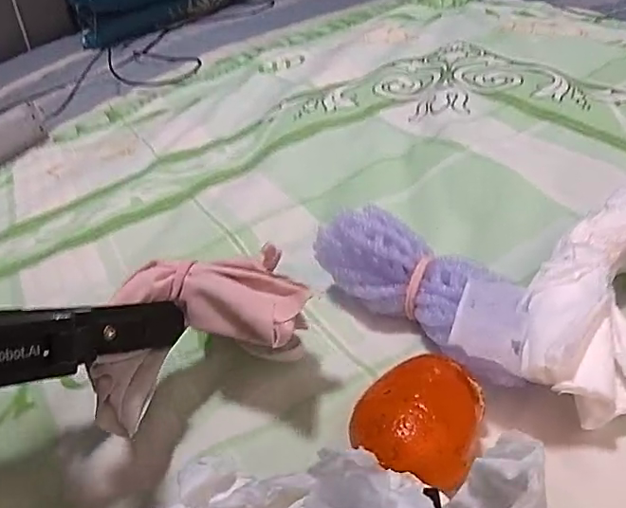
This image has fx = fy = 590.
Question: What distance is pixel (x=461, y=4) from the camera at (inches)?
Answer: It's roughly 32.3 in from the lens.

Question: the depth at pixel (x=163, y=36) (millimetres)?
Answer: It's roughly 1295 mm from the lens.

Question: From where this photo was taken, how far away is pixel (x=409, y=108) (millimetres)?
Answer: The depth is 506 mm.

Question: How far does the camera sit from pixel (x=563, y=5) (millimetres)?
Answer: Roughly 969 mm from the viewpoint.

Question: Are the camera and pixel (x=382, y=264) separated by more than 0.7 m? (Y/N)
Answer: N

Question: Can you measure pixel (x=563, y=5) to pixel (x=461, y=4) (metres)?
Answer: About 0.300 m, straight-line.

